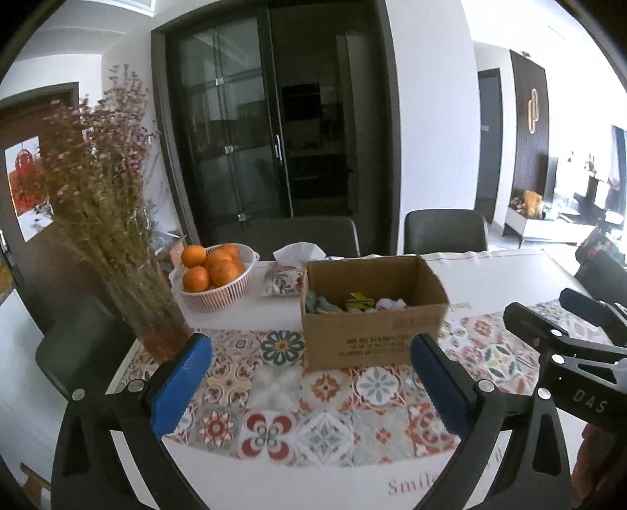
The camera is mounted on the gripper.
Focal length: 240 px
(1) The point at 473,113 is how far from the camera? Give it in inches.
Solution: 41.6 in, roughly.
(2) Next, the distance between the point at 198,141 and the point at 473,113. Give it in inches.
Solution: Just about 74.0 in.
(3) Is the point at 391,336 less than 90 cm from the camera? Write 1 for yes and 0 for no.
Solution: 1
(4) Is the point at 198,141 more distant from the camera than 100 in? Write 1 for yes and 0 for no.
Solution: 0
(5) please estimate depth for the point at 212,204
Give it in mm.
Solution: Roughly 1652 mm from the viewpoint.
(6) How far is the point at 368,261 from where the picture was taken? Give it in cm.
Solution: Estimated at 45.3 cm.
